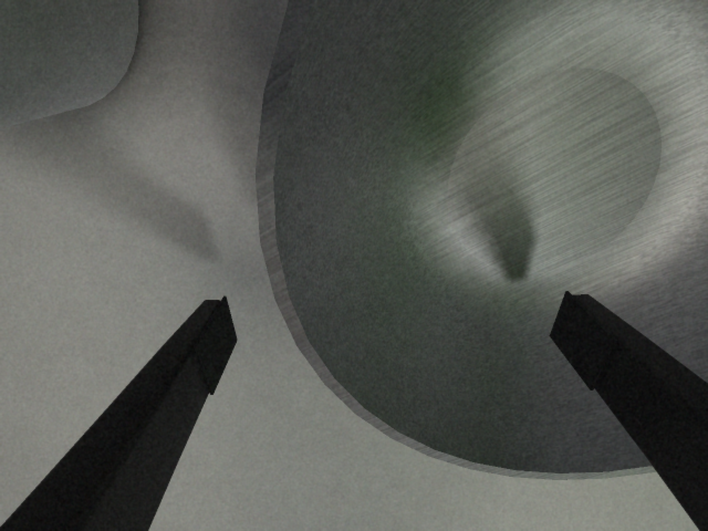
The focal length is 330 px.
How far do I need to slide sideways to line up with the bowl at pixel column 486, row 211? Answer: Just about 0.03 m to the right.
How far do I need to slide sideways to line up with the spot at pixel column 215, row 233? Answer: Just about 0.06 m to the left.
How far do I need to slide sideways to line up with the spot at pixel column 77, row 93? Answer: Just about 0.07 m to the left.
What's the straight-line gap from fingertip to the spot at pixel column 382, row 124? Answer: Close to 0.05 m.
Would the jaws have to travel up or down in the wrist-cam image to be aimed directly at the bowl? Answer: Looks like up.
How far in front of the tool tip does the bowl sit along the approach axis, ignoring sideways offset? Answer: About 0.02 m.
